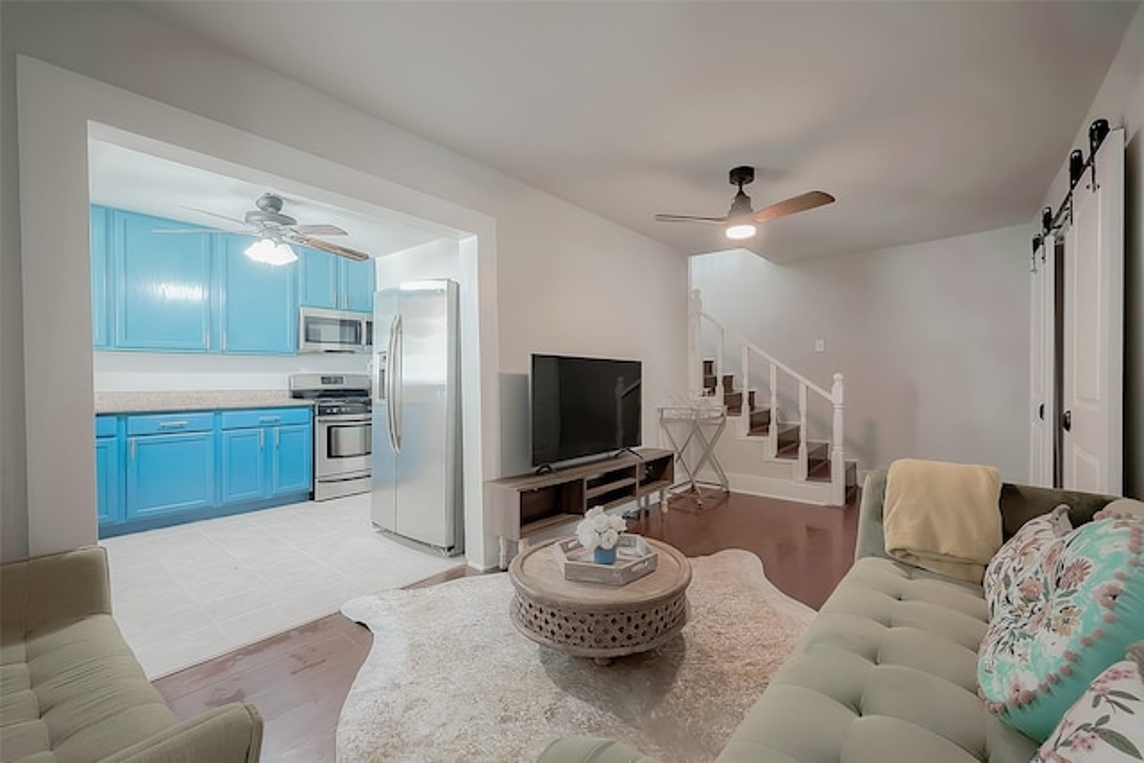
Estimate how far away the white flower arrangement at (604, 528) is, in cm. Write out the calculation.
Edges: (575, 528), (627, 528)
True size ≈ 20.2 cm
Size in pixels = 627 - 575 = 52 px
Focal length ≈ 500 px
Distance from the camera = focal length × true size / size in pixels = 500 × 20.2 / 52 = 194.2 cm
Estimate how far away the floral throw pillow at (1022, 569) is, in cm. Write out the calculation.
Edges: (1069, 510), (989, 616)
True size ≈ 37.6 cm
Size in pixels = √((1069 - 989)² + (616 - 510)²) = 133 px
Distance from the camera = focal length × true size / size in pixels = 500 × 37.6 / 133 = 141.4 cm
